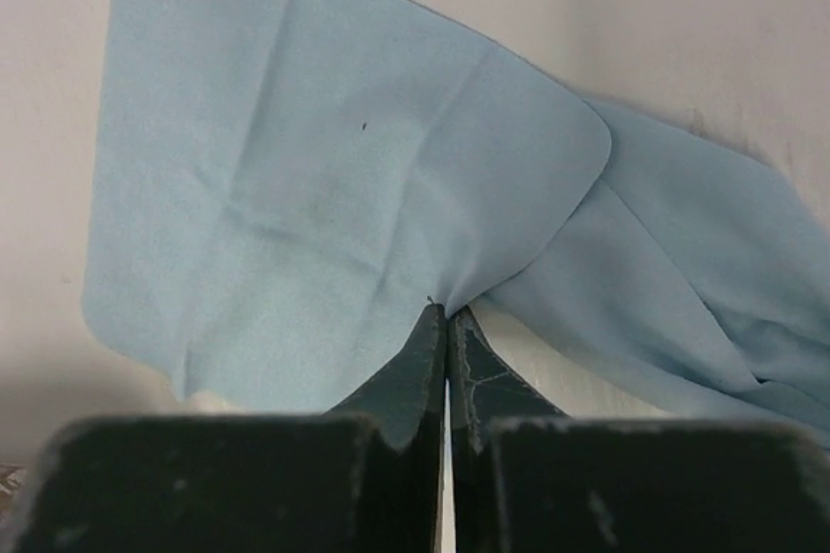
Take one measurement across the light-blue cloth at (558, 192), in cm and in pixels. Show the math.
True size ≈ 19.2 cm
Edge pixels: (97, 149), (811, 217)
Apparent size = √((811 - 97)² + (217 - 149)²) = 717 px
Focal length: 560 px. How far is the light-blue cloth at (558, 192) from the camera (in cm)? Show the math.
Depth = focal length · true size / apparent size = 560 · 19.2 / 717 = 15.0 cm
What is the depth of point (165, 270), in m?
0.172
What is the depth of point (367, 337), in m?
0.162
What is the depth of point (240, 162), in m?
0.155
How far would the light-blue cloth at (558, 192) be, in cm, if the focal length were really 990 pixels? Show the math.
Depth = focal length · true size / apparent size = 990 · 19.2 / 717 = 26.5 cm
